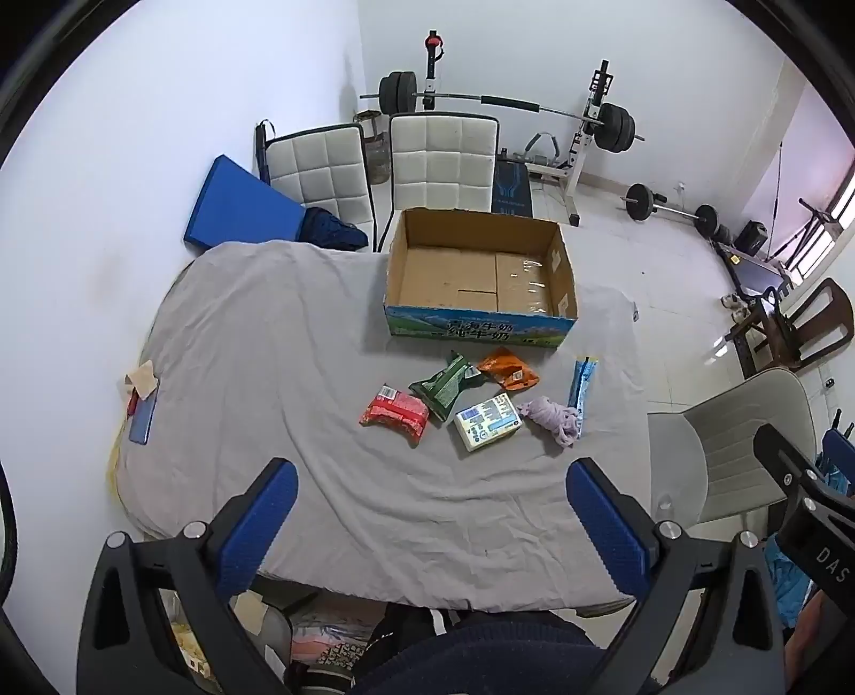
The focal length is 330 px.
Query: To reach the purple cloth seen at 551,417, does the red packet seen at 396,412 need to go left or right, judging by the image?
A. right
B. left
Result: A
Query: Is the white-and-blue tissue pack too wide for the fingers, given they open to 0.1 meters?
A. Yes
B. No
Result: B
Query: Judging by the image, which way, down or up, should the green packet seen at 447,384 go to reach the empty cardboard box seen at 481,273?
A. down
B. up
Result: B
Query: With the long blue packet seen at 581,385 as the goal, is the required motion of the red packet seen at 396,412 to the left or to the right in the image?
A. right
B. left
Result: A
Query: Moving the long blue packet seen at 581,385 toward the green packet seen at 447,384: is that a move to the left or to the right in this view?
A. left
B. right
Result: A
